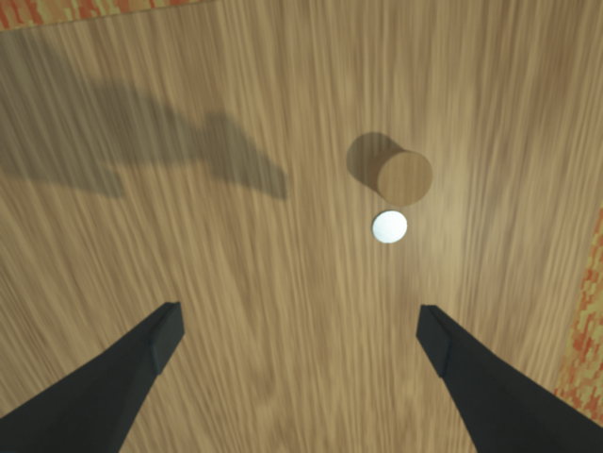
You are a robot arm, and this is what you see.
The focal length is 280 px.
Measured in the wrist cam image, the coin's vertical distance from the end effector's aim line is 0.008 m up.
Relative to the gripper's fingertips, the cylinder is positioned 0.062 m right, 0.050 m up and 0.074 m forward.
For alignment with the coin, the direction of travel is right.
